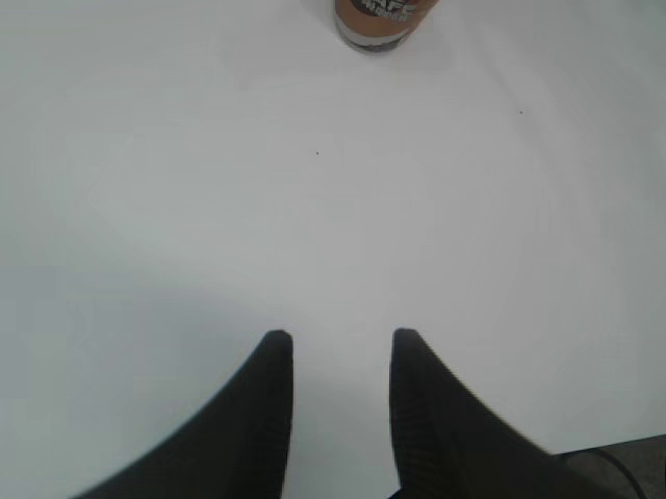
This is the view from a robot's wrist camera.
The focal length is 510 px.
- estimated depth of the coffee bottle near (384,19): 308 mm.
- real distance the coffee bottle near (384,19) to the spot at (299,89): 71 mm.
- the spot at (447,301) distance from viewpoint: 349 mm.
- the spot at (516,262) camera distance: 364 mm.
- camera depth of the spot at (527,81): 380 mm.
- the spot at (453,45) depth value: 370 mm.
- distance camera to the spot at (309,54): 345 mm.
- sensor-to-spot at (299,89) distance: 340 mm.
